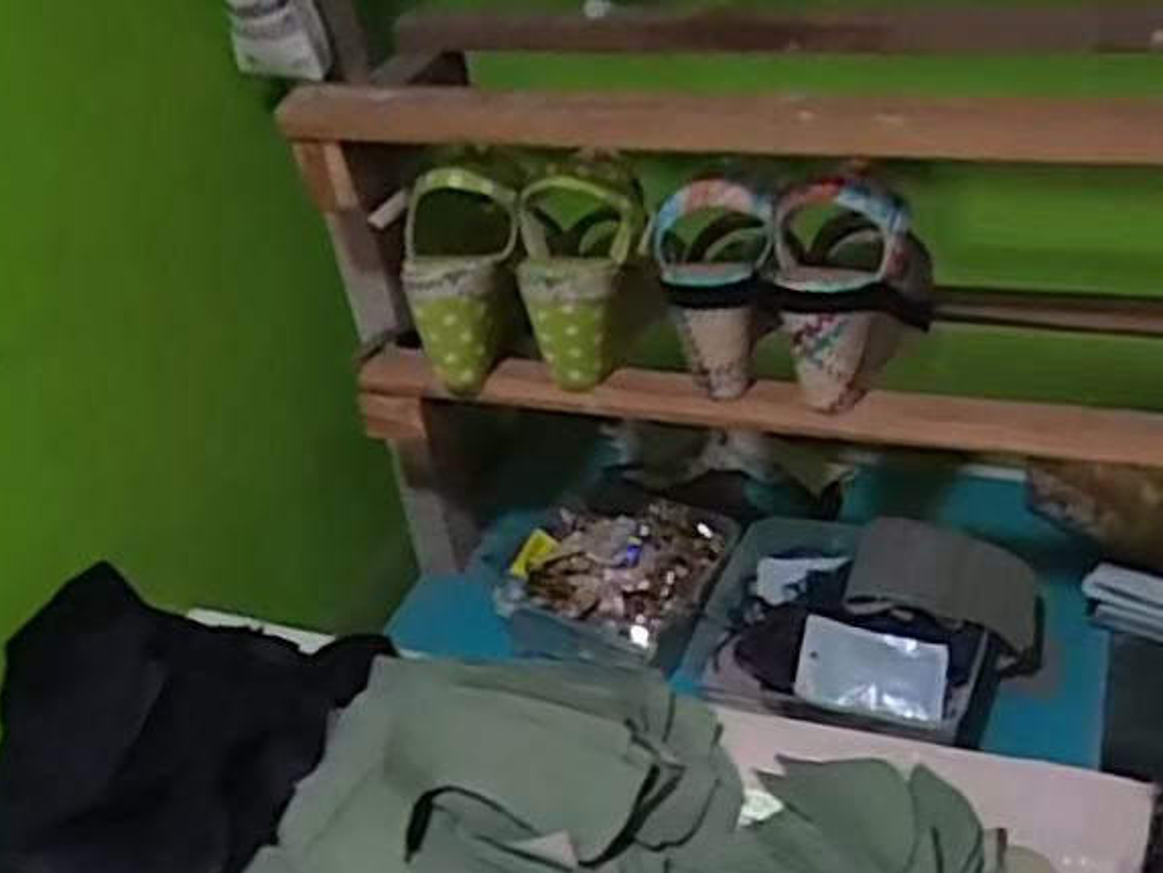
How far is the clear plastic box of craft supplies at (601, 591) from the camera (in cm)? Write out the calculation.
Opposite edges: (501, 579), (714, 577)
Real size ≈ 16.3 cm
Size in the image = √((714 − 501)² + (579 − 577)²) = 213 px
Focal length ≈ 1310 px
Distance = focal length × real size / size in the image = 1310 × 16.3 / 213 = 100.2 cm
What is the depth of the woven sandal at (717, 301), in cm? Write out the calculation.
Opposite edges: (715, 174), (714, 399)
Real size ≈ 14.3 cm
Size in the image = √((715 − 714)² + (399 − 174)²) = 225 px
Distance = focal length × real size / size in the image = 1310 × 14.3 / 225 = 83.3 cm
